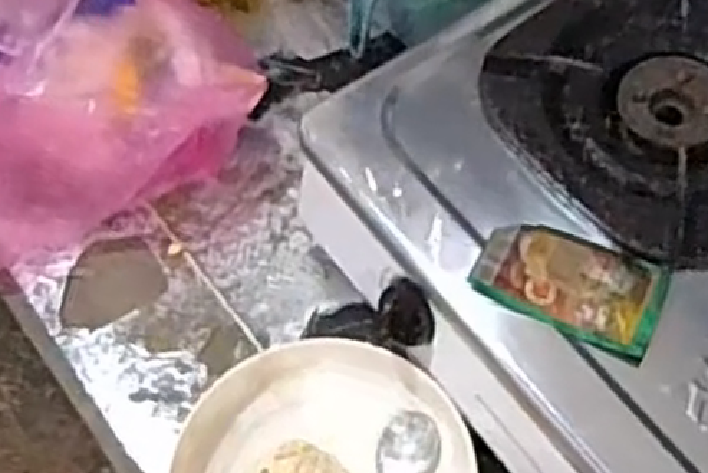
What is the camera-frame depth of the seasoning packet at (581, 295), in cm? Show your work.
Edges: (481, 250), (657, 323)
Real size parallel to the image plane ~ 11.2 cm
Size in pixels = sqrt((657 - 481)**2 + (323 - 250)**2) = 191 px
Focal length ~ 1040 px
Distance = focal length * real size / size in pixels = 1040 * 11.2 / 191 = 61.0 cm
